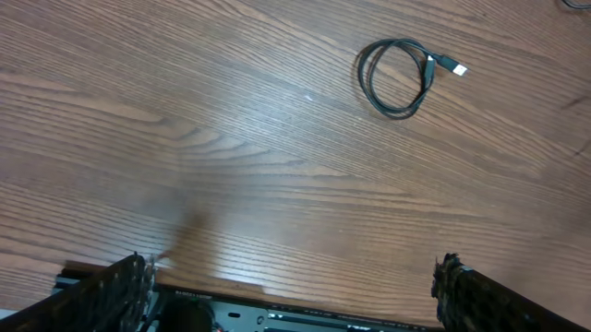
Give me the range from the camera to the surface at (268, 24). No need to be exact. Spell it out. Thirty-seven centimetres
Give me the range from the camera to the surface at (369, 302). No need to be exact. Spell it out. Forty-six centimetres
Of the two, the surface at (476, 88) and the surface at (101, 72), which one is farther back? The surface at (476, 88)
What's the z-distance of the surface at (136, 88) from the camera? No need to be exact. Spell it out. Thirty-four centimetres
Which is closer to where the photo was taken from, the surface at (456, 225) or the surface at (38, 167)? The surface at (38, 167)
how far is the surface at (101, 72) from the surface at (456, 225) in real life
No need to be exact. Spell it out. Fifty-four centimetres
